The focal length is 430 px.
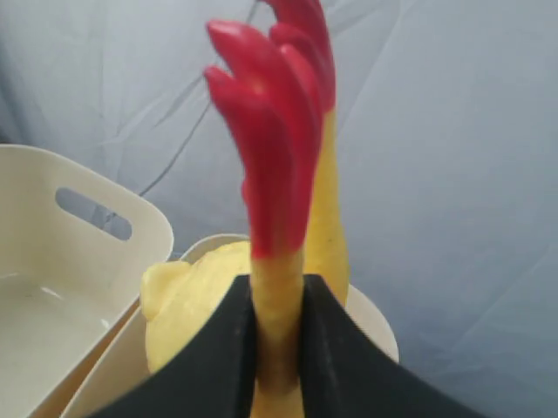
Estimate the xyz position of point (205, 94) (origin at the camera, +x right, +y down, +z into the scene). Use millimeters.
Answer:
(-80, -108, 479)

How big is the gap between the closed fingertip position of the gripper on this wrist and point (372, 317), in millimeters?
241

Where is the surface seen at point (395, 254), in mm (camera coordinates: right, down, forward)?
(136, 73, 495)

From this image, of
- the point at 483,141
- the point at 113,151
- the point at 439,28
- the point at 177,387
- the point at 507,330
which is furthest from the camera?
the point at 113,151

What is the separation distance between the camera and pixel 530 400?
0.539 metres

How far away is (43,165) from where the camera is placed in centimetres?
34.8

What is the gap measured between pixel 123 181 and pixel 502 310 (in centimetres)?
49.0

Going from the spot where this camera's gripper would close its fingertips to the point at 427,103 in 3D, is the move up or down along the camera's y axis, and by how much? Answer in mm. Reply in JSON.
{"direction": "up", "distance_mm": 116}

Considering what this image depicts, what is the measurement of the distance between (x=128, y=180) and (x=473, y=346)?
0.482 m

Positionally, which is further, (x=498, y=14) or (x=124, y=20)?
(x=124, y=20)

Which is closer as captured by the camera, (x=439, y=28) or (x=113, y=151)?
(x=439, y=28)

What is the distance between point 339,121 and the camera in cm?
44.4

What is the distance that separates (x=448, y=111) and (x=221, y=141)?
24.6cm

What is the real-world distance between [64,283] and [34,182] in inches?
4.16

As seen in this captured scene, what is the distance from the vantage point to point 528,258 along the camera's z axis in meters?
0.450

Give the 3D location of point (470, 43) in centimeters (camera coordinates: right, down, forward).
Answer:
(16.8, -12.9, 37.7)

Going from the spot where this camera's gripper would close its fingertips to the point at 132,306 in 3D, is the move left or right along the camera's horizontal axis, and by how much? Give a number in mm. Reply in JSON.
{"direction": "left", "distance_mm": 86}

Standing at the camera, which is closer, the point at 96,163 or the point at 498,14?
the point at 498,14

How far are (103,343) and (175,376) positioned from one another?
19.0 centimetres

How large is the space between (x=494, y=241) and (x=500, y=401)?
24.6cm

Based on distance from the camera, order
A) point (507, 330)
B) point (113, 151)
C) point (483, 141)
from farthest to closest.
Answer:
point (113, 151)
point (507, 330)
point (483, 141)

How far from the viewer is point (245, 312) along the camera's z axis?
0.306 feet

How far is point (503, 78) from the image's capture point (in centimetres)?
38.1

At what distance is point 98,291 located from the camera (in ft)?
1.315

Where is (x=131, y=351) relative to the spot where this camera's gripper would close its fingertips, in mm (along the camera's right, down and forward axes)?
(-89, 66, 145)

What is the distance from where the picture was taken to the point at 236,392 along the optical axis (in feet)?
0.220

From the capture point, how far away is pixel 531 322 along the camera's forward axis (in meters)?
0.485
